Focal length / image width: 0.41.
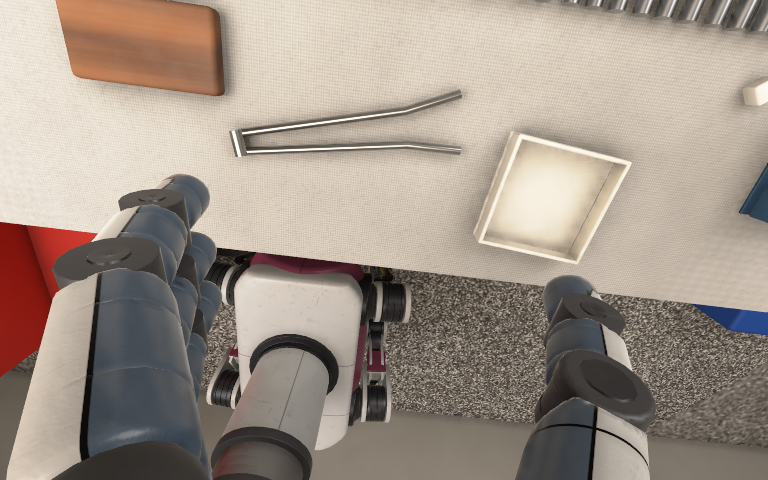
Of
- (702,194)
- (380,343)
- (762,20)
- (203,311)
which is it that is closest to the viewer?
(203,311)

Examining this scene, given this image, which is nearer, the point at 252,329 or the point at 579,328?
the point at 579,328

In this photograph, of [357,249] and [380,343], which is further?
[380,343]

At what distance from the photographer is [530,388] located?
1.512 meters

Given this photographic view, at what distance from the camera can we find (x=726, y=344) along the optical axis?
139.4 centimetres

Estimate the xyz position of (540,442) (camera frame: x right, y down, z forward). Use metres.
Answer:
(0.034, 0.043, 0.071)

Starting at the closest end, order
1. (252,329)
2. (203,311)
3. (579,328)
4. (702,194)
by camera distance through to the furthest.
(579,328) → (203,311) → (702,194) → (252,329)

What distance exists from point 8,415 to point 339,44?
6.508 ft

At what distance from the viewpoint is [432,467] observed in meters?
1.357

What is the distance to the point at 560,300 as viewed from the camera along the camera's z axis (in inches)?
4.79

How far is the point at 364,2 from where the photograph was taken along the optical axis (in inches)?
12.96

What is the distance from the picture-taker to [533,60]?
0.347 meters

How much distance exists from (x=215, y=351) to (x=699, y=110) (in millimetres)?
1658

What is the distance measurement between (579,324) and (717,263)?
0.507 meters

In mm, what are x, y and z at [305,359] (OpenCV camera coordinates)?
(-159, 243, 675)

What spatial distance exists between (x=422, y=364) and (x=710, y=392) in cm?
131.8

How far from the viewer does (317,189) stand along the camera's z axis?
40.8 cm

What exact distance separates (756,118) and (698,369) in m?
1.610

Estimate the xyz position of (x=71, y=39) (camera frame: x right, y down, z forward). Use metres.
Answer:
(-0.307, -0.197, 0.327)

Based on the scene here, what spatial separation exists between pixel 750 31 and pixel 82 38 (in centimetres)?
65.7

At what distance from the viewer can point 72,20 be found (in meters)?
0.320

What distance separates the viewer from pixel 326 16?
0.334 m
